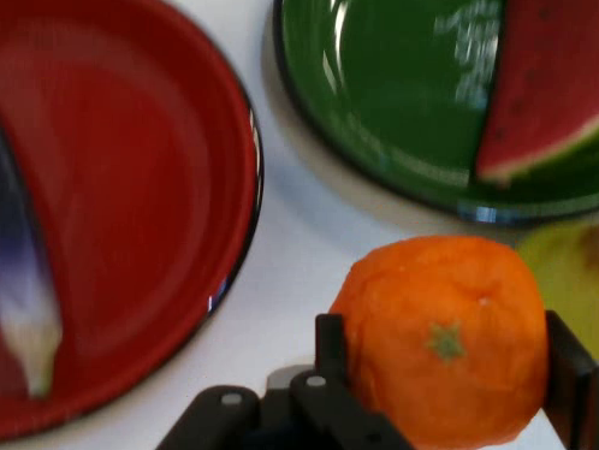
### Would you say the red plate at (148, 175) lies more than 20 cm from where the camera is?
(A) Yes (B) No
(A)

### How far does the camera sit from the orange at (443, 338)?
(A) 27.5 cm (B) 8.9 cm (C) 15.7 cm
(C)

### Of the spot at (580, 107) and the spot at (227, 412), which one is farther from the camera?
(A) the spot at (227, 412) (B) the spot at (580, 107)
(B)

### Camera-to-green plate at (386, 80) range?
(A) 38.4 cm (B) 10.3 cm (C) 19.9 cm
(A)

